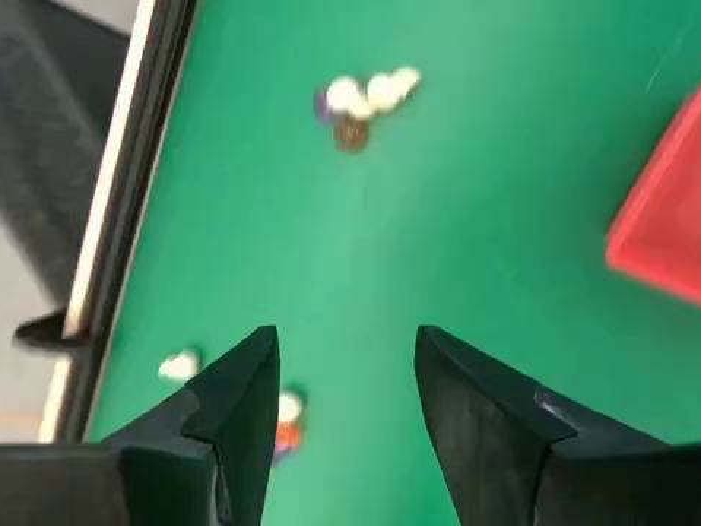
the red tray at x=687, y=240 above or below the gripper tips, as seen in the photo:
Above.
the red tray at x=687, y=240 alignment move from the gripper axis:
Right by 22.7 centimetres / down by 2.8 centimetres.
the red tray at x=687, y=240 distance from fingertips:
29.2 centimetres.
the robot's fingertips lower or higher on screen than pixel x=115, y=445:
Higher.
